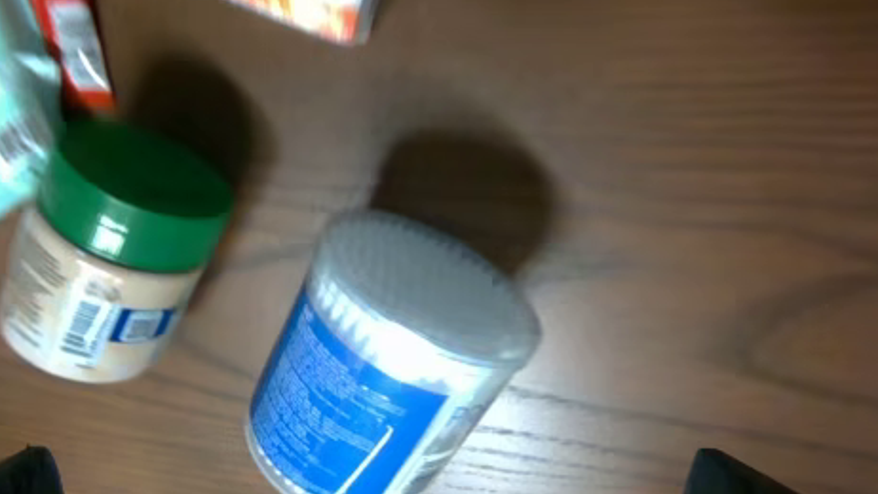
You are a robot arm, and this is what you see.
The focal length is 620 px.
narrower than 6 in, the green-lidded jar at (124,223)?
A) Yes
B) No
A

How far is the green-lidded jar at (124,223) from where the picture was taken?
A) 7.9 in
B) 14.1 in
A

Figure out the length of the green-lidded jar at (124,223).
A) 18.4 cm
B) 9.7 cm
B

